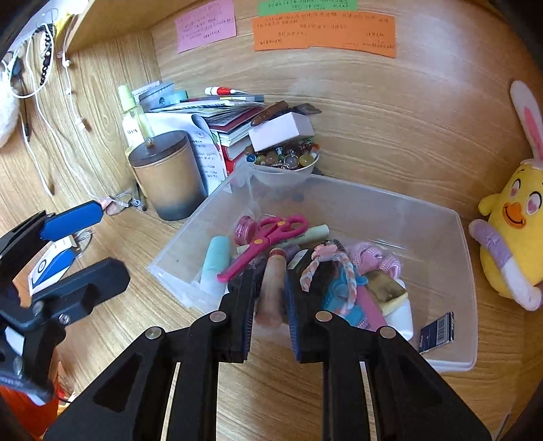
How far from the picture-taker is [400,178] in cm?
27.3

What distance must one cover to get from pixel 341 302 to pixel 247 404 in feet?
0.390

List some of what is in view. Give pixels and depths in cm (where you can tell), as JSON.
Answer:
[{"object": "pink round case", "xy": [246, 229], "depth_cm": 22.8}, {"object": "red cap", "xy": [277, 252]}, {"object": "pink scissors", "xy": [268, 237], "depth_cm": 21.6}, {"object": "mint bottle", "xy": [215, 261], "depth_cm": 18.8}, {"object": "clear plastic bin", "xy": [470, 305]}, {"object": "braided ring", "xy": [334, 268]}]

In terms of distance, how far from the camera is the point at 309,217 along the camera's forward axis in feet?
0.845

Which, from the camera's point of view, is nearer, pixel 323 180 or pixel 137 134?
pixel 323 180

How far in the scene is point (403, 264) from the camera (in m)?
0.206

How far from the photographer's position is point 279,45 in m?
0.224

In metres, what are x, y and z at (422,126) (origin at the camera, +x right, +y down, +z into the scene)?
(0.211, -0.135, 0.205)

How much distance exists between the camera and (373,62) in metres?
0.185

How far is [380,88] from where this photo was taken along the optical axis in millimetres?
205

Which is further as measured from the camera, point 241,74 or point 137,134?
point 241,74

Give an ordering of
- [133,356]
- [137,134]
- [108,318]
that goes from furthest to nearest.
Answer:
[137,134] > [108,318] > [133,356]

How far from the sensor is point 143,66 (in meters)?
0.296

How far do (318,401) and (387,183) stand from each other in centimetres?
30.8

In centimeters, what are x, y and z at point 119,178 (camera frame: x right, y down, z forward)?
(-32.4, -10.2, 36.9)

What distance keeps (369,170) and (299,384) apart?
302 millimetres

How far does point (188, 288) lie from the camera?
0.133 metres
